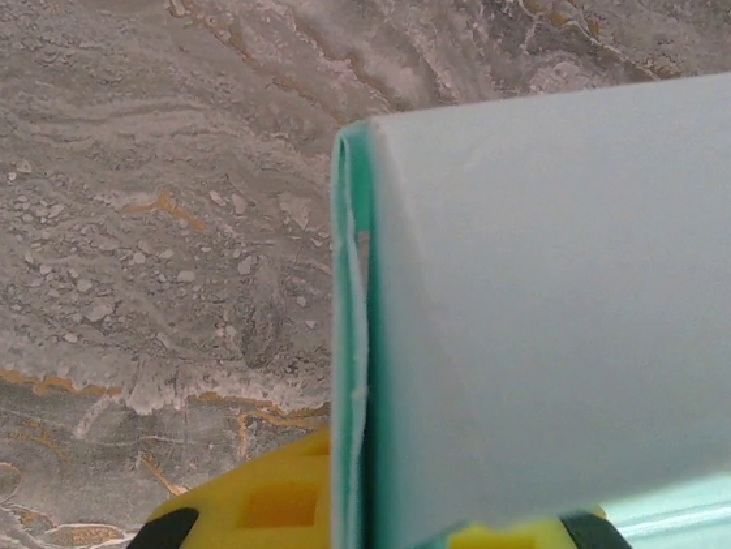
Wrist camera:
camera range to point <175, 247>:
5.3 in
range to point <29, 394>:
4.9 in
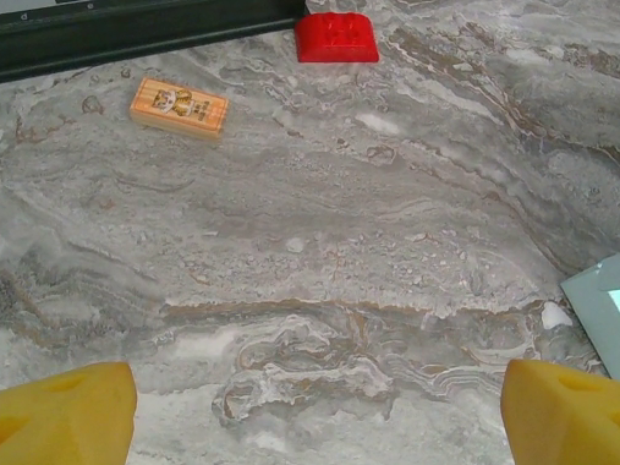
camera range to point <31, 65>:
12.4 in
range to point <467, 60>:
15.3 in
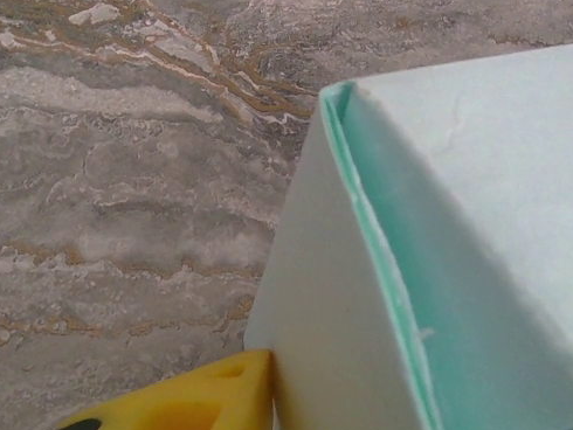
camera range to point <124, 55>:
6.3 in
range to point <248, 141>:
6.2 in
